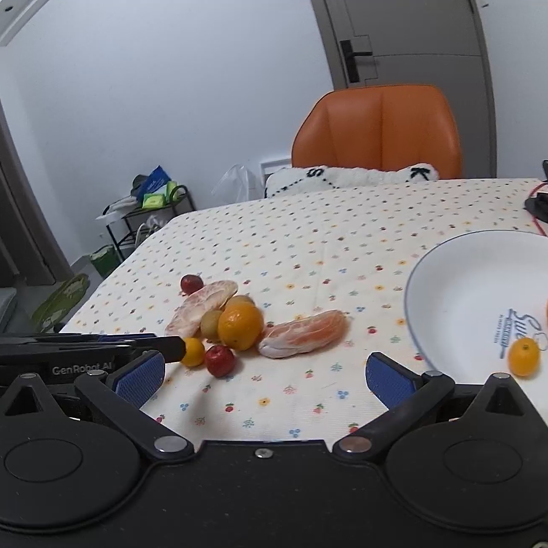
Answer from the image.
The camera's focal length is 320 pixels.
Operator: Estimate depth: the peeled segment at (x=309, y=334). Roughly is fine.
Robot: 23 cm
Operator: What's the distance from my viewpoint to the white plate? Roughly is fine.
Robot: 22 cm
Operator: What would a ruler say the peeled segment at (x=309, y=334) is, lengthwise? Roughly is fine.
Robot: 7 cm
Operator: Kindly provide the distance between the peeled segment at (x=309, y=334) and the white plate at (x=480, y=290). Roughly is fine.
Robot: 15 cm
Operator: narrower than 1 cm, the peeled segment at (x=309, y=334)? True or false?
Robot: false
